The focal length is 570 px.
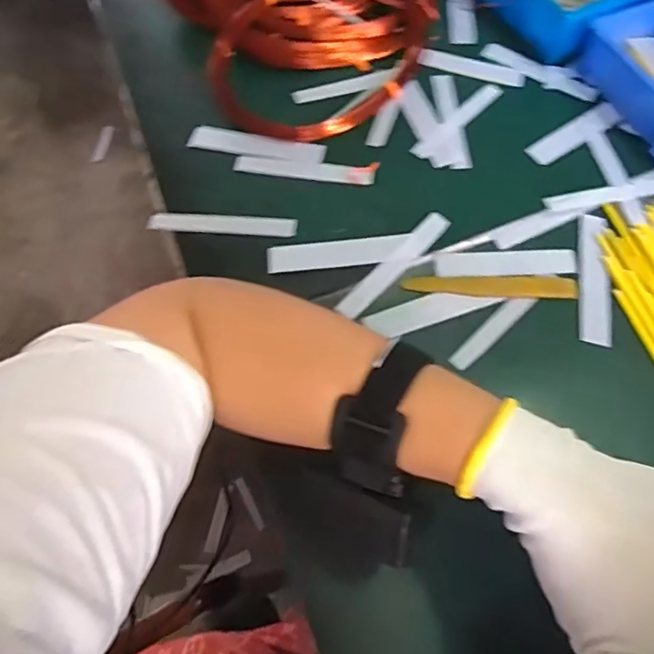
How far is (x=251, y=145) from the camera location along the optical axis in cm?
47.3

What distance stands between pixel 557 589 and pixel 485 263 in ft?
0.792

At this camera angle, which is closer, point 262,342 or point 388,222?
point 262,342

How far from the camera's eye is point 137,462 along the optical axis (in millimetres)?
234

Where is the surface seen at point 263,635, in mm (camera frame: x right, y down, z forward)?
(-48, 243, 519)

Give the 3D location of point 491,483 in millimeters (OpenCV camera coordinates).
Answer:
(73, 67, 262)

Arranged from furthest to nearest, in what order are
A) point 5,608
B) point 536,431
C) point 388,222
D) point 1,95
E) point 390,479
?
1. point 1,95
2. point 388,222
3. point 390,479
4. point 536,431
5. point 5,608

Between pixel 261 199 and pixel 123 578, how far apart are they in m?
0.297

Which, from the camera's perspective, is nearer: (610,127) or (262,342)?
(262,342)

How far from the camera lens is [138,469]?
234 millimetres

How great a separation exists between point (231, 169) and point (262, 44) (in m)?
0.153

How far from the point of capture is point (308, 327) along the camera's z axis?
0.317 m

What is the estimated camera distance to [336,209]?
1.452 feet

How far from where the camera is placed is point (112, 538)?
0.219 metres

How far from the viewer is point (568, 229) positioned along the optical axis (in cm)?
44.0

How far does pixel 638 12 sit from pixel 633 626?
491 millimetres

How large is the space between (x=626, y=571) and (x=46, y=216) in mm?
1573

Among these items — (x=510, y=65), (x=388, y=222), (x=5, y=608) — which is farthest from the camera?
(x=510, y=65)

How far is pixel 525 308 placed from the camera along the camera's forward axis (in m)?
0.418

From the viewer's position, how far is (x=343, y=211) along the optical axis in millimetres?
442

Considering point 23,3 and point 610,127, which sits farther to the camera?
point 23,3

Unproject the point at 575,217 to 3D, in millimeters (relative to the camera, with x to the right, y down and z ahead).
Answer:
(201, -89, 441)

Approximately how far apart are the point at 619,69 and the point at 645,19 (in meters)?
0.079
